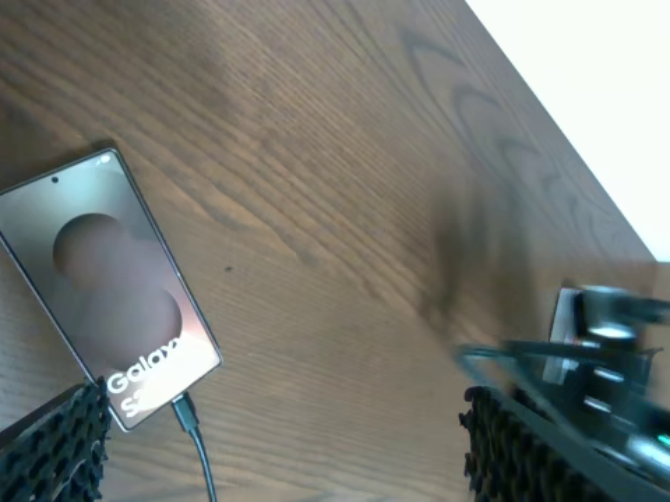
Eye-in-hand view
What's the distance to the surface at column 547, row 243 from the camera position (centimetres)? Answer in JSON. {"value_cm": 68.1}
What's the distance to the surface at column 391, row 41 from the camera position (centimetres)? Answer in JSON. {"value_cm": 43.5}
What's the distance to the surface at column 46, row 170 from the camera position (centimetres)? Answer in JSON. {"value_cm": 24.4}
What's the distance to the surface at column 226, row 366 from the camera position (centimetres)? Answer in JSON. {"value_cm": 33.0}
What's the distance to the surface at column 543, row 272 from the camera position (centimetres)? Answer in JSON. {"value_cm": 67.8}
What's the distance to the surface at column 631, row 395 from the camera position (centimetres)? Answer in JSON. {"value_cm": 30.8}
